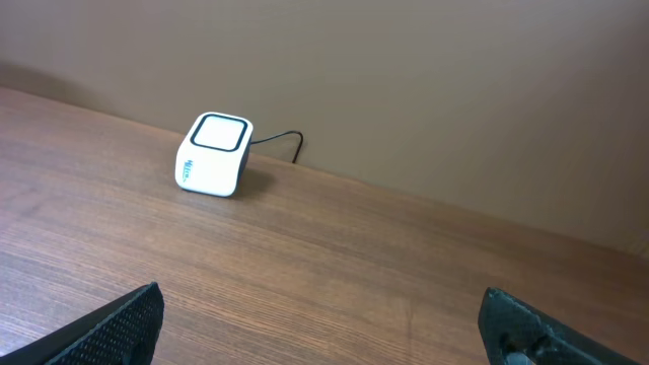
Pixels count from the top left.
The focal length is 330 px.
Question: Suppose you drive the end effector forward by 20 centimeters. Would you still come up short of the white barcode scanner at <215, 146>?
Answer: yes

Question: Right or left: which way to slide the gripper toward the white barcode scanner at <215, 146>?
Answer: left

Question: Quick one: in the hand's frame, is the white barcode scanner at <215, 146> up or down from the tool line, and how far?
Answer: 7.9 centimeters down

